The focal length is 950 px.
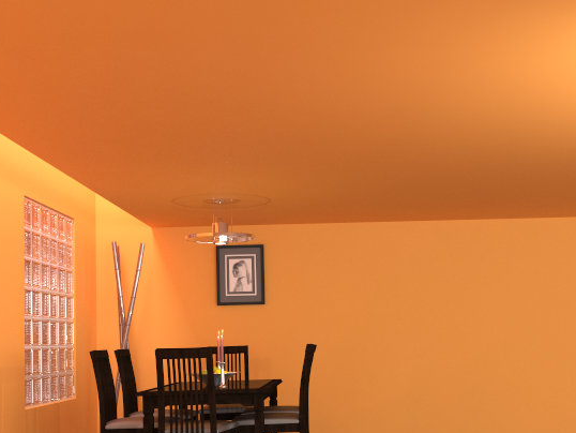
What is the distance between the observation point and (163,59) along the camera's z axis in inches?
121

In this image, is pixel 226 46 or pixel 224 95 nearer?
pixel 226 46

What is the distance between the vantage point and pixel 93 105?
365cm

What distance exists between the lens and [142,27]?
109 inches

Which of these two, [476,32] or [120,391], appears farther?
[120,391]

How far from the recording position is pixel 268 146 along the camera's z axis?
4421 mm

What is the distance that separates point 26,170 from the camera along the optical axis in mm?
5766

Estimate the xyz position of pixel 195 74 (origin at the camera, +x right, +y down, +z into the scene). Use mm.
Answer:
(-307, -473, 3250)

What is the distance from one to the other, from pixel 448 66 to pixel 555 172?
2249 mm

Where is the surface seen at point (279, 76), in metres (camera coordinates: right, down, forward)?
(-0.02, -0.47, 3.28)

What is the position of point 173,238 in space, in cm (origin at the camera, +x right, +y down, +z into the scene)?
(-86, 17, 732)

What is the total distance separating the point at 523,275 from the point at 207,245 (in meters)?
2.43

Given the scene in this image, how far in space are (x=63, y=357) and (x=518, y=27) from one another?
14.8 ft

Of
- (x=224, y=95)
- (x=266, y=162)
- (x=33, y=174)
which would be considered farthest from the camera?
(x=33, y=174)

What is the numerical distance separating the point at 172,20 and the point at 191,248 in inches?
184

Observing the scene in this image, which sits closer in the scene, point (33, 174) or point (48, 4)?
point (48, 4)

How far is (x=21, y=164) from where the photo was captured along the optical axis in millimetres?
5693

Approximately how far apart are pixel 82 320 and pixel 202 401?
244cm

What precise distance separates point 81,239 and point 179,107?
347cm

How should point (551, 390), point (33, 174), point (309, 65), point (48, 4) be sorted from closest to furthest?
point (48, 4) < point (309, 65) < point (33, 174) < point (551, 390)

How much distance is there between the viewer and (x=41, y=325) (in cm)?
595

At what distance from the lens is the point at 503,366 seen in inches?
278

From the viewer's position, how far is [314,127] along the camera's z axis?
13.3 ft
